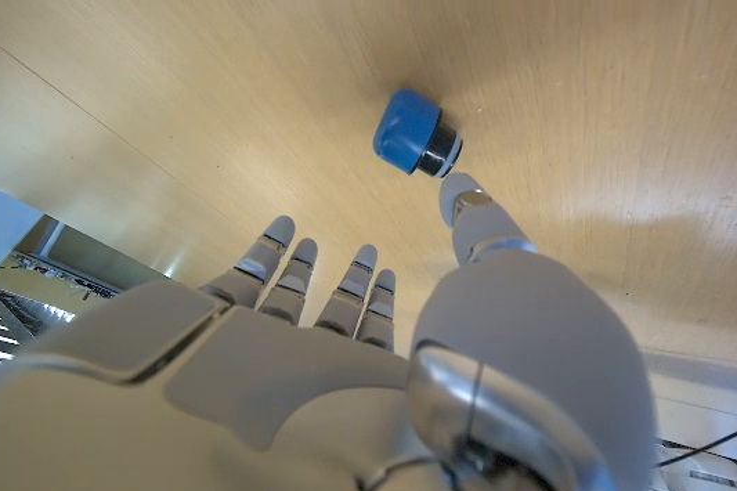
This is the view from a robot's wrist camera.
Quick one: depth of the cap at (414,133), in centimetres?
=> About 19 cm from the camera.
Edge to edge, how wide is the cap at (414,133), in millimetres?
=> My estimate is 53 mm.
